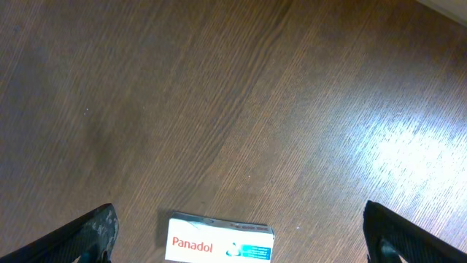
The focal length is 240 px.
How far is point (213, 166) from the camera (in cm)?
29.3
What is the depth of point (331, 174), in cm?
28.7
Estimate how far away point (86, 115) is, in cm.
29.6
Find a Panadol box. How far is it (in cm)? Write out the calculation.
Location: (206, 239)
Edges: (168, 235), (271, 249)
Size in the image = √((271 − 168)² + (249 − 235)²) = 104 px
Real size ≈ 11.9 cm
Depth = focal length × real size ÷ size in the image = 240 × 11.9 ÷ 104 = 27.5 cm
